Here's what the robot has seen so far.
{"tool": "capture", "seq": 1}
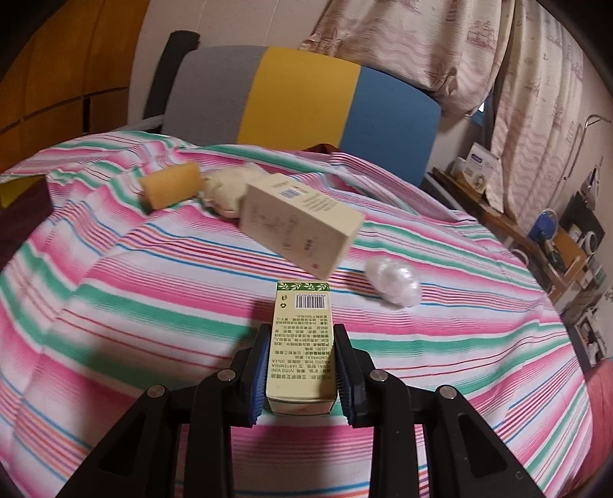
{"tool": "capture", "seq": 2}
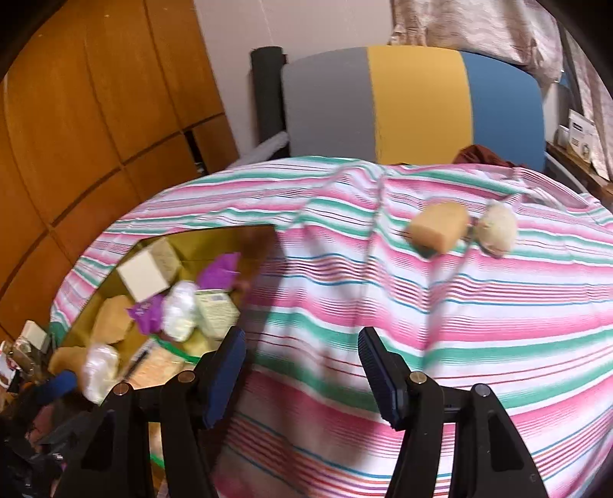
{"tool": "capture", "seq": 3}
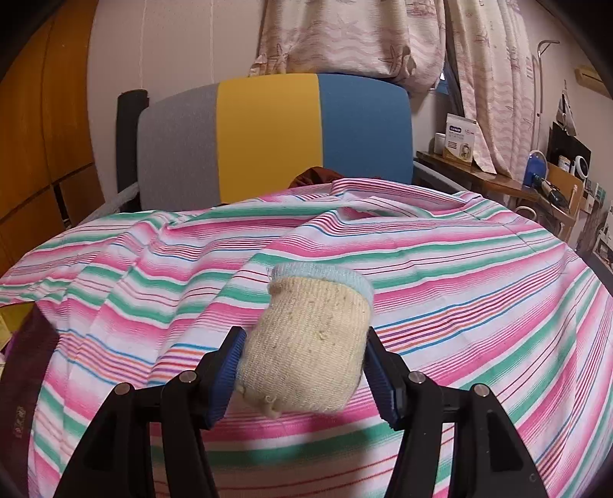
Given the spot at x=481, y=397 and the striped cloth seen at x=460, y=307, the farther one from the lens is the striped cloth seen at x=460, y=307.
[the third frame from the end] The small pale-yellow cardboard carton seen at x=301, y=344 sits 4.1 in from the camera.
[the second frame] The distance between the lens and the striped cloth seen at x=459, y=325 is 6.4 in.
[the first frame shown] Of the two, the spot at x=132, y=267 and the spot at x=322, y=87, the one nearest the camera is the spot at x=132, y=267.
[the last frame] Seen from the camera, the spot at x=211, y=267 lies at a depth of 9.8 in.
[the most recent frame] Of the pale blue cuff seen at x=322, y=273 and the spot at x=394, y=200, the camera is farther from the spot at x=394, y=200.
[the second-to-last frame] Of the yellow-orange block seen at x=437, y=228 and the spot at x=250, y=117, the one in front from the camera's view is the yellow-orange block seen at x=437, y=228.
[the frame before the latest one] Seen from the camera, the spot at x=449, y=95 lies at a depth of 21.2 in.
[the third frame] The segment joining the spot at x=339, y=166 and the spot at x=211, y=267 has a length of 27.1 in.
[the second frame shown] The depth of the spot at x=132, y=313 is 8.7 in.
